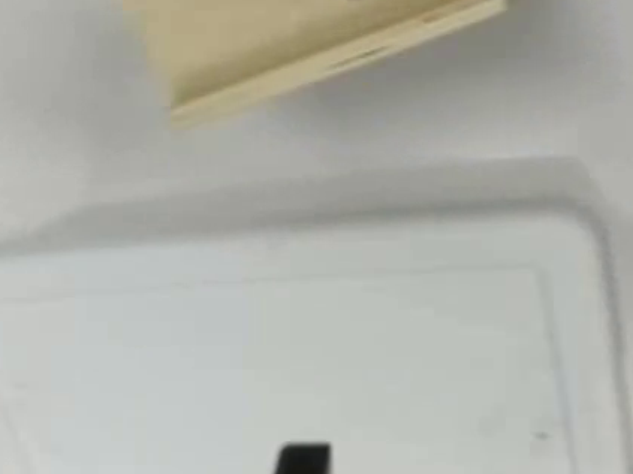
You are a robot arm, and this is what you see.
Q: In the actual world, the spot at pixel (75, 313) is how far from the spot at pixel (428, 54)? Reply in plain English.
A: I'd say 20.7 cm.
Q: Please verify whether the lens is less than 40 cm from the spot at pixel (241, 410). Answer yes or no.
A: no
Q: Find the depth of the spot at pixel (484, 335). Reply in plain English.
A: Around 45.7 cm.
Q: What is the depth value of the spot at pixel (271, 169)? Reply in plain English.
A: About 59.2 cm.
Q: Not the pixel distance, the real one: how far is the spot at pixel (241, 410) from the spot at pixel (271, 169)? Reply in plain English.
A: Approximately 13.9 cm.
